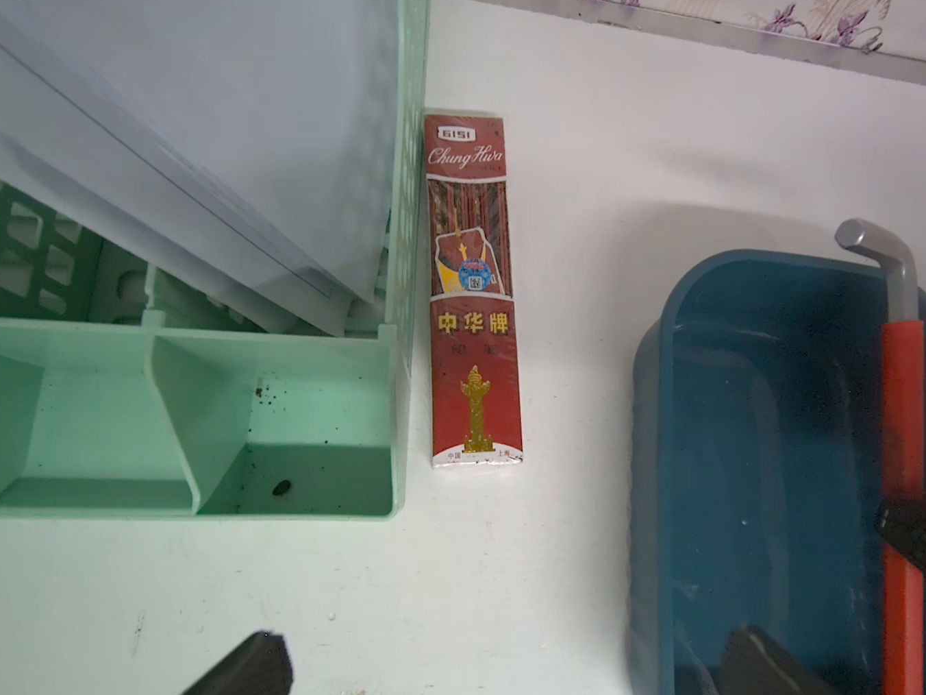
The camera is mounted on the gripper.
Operator: tool tip to the red printed pack at x=472, y=316, distance please
(in cm) Roughly is fine. Just the number.
Robot: 18
